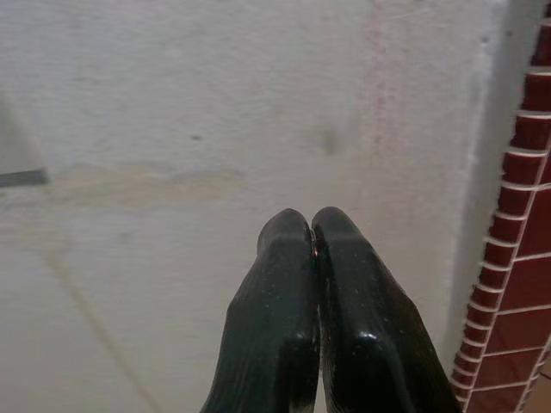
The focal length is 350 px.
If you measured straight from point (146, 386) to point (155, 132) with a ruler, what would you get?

306mm.

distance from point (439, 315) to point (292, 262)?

313mm.

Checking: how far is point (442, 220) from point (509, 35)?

132mm.

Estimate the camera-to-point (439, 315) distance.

326mm.

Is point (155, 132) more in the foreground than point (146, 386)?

Yes.

